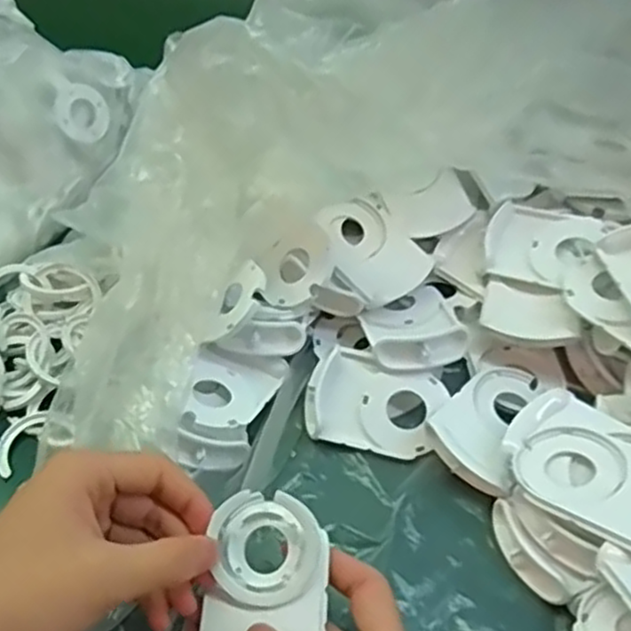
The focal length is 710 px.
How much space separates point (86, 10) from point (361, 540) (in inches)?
65.77

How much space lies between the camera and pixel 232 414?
1.329 feet

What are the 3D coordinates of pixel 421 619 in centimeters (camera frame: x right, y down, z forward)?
(5.2, 15.2, 36.0)

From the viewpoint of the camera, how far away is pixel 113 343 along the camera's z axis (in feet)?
1.26

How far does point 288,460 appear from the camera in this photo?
416 mm

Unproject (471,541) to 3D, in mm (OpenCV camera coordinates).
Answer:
(83, 122, 392)

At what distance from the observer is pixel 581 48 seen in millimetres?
444

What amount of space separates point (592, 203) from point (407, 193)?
0.400ft

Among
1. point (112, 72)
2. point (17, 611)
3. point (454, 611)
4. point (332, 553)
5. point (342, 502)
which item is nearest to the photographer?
point (17, 611)

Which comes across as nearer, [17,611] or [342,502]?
[17,611]

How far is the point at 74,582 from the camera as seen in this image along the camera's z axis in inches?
10.41

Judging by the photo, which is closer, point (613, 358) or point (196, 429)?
point (196, 429)

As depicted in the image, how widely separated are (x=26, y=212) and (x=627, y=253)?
0.40 metres

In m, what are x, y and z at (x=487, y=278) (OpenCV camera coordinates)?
(0.109, -0.023, 0.476)

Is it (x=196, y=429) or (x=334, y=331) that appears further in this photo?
(x=334, y=331)

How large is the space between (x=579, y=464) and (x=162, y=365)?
0.23 metres

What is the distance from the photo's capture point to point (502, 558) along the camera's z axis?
1.272 feet

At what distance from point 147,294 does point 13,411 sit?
0.12 meters

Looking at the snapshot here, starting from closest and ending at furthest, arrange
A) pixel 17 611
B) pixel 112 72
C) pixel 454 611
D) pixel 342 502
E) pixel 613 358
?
pixel 17 611, pixel 454 611, pixel 342 502, pixel 613 358, pixel 112 72

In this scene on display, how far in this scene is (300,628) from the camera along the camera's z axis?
30.4cm

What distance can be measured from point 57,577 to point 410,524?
197 millimetres

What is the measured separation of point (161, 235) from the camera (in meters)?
0.41

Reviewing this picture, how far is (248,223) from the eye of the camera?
1.544 feet
